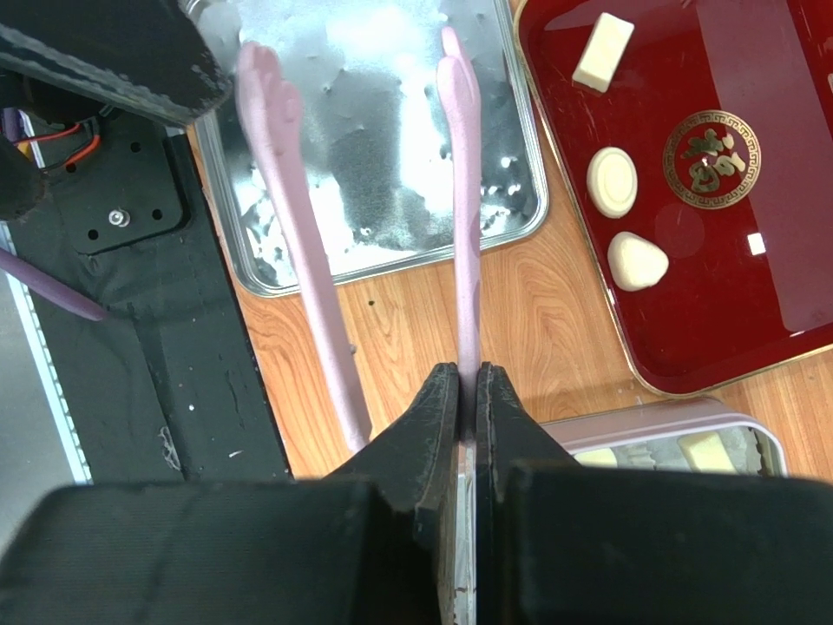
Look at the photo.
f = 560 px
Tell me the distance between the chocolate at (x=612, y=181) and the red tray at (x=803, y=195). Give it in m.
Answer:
0.113m
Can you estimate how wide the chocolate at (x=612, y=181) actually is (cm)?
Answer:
2.7cm
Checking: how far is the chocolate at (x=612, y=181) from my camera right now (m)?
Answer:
0.304m
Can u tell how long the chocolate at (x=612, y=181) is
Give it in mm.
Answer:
38mm
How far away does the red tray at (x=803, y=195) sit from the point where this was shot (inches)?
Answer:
12.4in
